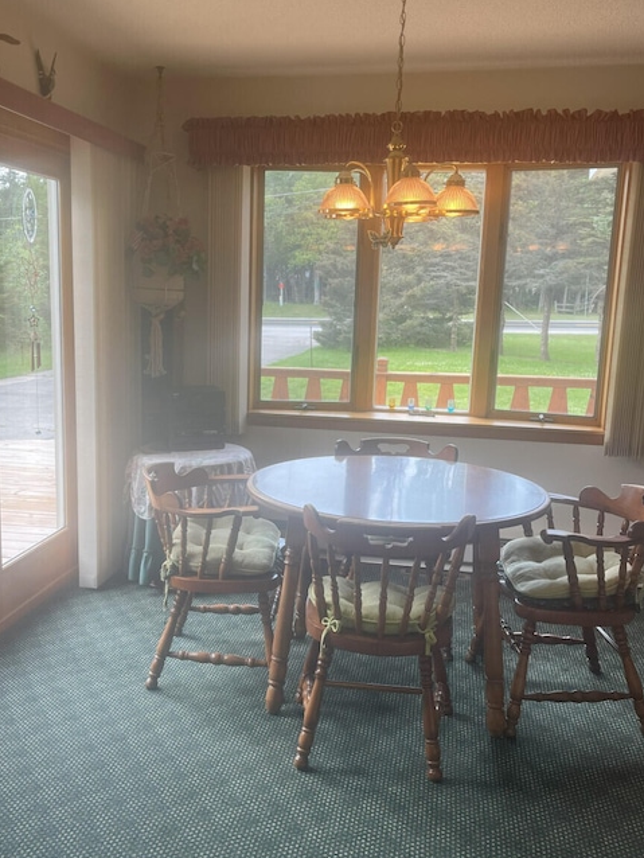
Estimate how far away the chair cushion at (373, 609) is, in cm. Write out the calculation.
Endpoints: (308, 590), (440, 603)
Actual size ~ 40.9 cm
Size in pixels = sqrt((440 - 308)**2 + (603 - 590)**2) = 133 px
Focal length ~ 810 px
Distance from the camera = focal length * actual size / size in pixels = 810 * 40.9 / 133 = 249.1 cm
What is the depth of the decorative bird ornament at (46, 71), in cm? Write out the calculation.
Endpoints: (36, 49), (50, 99)
Actual size ~ 21.2 cm
Size in pixels = sqrt((50 - 36)**2 + (99 - 49)**2) = 52 px
Distance from the camera = focal length * actual size / size in pixels = 810 * 21.2 / 52 = 330.2 cm
